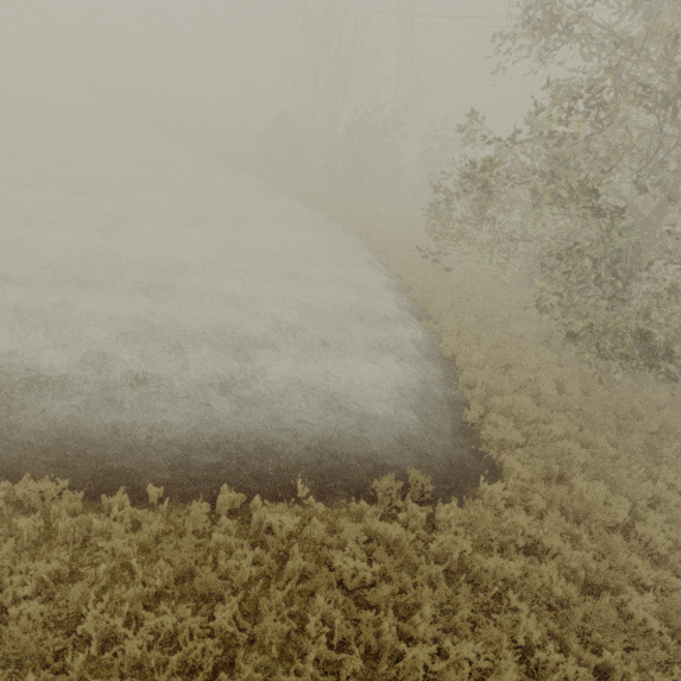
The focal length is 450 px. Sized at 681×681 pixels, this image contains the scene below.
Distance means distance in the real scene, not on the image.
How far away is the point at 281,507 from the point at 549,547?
4.53 m

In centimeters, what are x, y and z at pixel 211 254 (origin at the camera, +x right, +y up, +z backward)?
(-513, 337, -1730)

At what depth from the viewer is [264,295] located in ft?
49.1

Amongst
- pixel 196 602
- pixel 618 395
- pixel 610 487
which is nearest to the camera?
pixel 196 602

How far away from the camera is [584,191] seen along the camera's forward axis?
8.77m

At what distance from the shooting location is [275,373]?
10.9m

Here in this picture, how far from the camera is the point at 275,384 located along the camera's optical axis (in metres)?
10.5

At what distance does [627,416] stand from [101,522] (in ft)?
42.1

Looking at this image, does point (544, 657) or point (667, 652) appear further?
point (667, 652)

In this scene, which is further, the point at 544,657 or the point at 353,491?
the point at 353,491

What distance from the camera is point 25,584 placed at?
526cm

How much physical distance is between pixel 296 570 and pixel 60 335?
26.3 ft

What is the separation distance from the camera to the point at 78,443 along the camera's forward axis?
7.51 meters

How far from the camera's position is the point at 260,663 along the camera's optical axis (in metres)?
5.18

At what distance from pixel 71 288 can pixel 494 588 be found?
12.7m

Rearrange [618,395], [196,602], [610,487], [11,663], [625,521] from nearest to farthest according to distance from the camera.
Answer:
1. [11,663]
2. [196,602]
3. [625,521]
4. [610,487]
5. [618,395]

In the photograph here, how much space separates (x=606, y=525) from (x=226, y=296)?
11382 mm

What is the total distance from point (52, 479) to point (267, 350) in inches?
235

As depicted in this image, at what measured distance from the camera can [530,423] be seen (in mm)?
11235

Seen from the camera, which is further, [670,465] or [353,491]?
[670,465]
